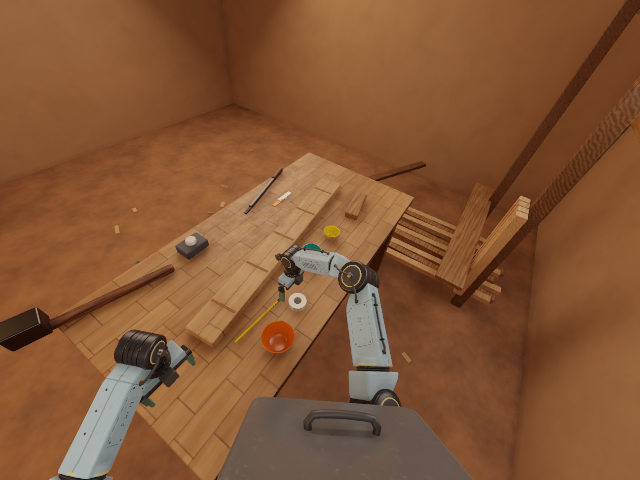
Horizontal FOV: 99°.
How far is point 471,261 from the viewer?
6.307 ft

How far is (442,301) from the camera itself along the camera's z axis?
2.284 metres

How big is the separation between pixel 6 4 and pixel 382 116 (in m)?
3.606

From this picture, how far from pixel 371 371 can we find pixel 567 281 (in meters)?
2.175

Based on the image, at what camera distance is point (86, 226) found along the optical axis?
2.469m

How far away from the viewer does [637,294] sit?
1.359 metres

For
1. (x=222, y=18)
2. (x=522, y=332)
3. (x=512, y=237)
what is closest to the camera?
(x=512, y=237)

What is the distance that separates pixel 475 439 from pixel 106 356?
6.498 ft

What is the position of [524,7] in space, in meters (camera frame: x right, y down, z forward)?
(1.689, -1.920, 2.249)

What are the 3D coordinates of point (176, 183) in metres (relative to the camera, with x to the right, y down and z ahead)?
(-1.590, -0.626, 3.018)

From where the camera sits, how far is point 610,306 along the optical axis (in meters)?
1.484

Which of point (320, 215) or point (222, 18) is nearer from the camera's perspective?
point (320, 215)

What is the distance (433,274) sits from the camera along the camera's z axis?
87.33 inches

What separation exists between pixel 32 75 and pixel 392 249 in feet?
12.259

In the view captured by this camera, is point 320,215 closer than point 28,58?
Yes

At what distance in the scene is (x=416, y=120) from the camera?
10.540ft

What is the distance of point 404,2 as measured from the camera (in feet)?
8.709

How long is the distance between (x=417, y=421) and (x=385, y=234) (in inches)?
49.37

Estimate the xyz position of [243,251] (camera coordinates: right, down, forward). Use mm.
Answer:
(-398, 60, 1417)

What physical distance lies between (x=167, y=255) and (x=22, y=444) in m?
1.267

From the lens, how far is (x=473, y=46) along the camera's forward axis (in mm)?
2561

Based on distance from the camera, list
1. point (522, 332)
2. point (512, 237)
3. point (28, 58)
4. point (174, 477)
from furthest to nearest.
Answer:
point (28, 58) > point (522, 332) > point (512, 237) > point (174, 477)

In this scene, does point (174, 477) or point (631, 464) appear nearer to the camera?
point (631, 464)
